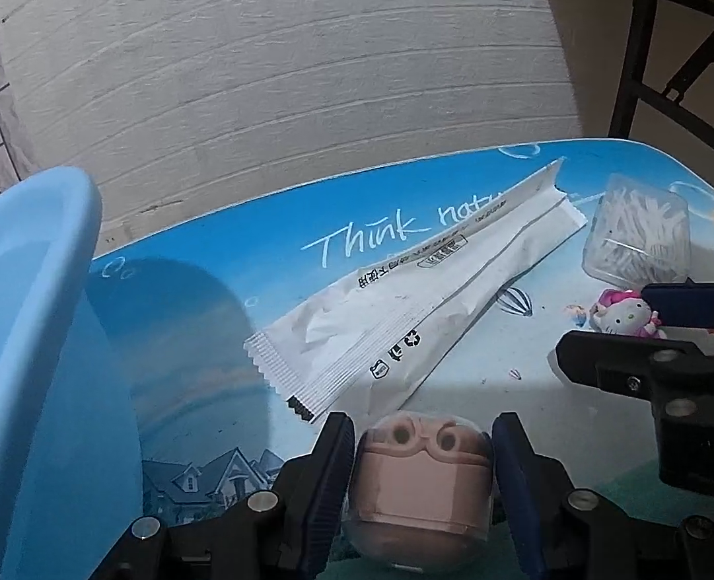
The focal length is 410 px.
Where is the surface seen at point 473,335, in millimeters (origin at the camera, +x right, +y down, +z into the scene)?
(48, 19, 161)

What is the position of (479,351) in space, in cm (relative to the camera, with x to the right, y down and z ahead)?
(4.8, 2.4, 15.5)

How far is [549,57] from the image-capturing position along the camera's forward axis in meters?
0.604

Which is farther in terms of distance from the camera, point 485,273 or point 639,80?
point 639,80

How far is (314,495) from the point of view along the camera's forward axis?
7.8 centimetres

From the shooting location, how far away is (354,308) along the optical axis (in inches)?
5.81

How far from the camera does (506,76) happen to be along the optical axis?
63.2 cm

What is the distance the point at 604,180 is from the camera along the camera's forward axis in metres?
0.239

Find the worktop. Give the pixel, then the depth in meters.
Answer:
(213, 294), 0.206 meters

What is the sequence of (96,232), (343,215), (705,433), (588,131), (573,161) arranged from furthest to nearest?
(588,131) > (573,161) > (343,215) > (96,232) > (705,433)

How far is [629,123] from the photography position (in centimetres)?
58.8

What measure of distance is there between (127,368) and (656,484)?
23.6 centimetres

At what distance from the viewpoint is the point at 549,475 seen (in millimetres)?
77

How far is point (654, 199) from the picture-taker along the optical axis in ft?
0.599

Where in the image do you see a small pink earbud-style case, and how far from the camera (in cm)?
[421, 496], 8.9 cm

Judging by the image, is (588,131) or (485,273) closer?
(485,273)

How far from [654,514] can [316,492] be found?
112 mm

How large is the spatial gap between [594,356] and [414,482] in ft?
0.229

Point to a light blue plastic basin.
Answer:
[8,334]

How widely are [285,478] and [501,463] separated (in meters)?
0.055
